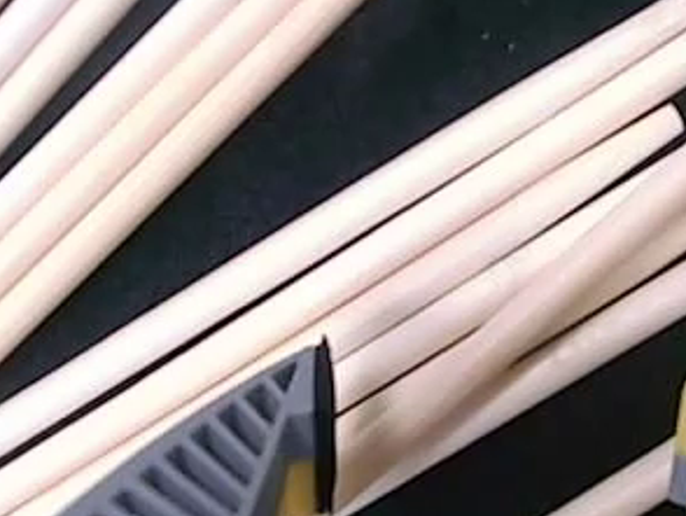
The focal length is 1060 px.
Looking through the camera, the spot at (624, 131) is about 12.9 cm away.
In the real scene, the spot at (236, 356) and the spot at (22, 493) are separated by 3.5 cm, point to point.
The spot at (397, 162) lies at roughly 13.4 cm from the camera.
The distance between the lens and the spot at (236, 356) is 13.9 cm.
Relative to the camera, the spot at (236, 96) sits at a depth of 13.6 cm.
The camera sees the spot at (22, 493) at a depth of 14.5 cm.
From where the picture was taken, the spot at (619, 122) is about 12.9 cm away.
The distance between the lens and the spot at (190, 377) is 14.0 cm.
